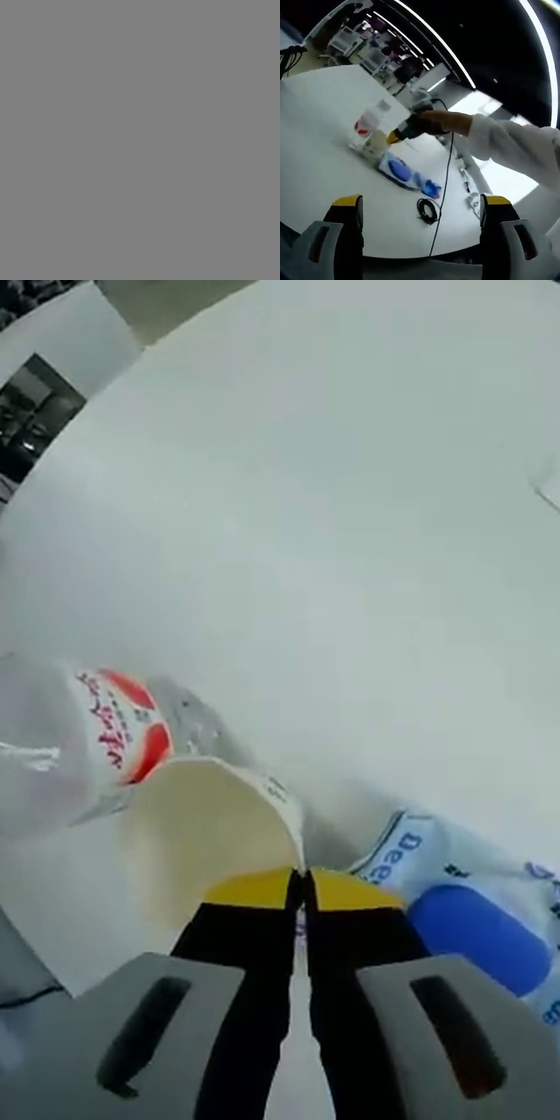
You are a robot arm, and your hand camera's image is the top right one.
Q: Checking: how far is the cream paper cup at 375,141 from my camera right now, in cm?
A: 33.8 centimeters.
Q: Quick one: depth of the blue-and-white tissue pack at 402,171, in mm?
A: 464 millimeters.
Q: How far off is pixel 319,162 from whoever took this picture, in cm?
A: 21.0 centimeters.
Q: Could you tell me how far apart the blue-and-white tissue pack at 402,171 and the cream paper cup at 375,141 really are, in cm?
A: 18.3 centimeters.
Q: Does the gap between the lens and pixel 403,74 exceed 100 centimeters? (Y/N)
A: Y.
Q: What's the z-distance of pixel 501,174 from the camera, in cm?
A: 207.5 centimeters.
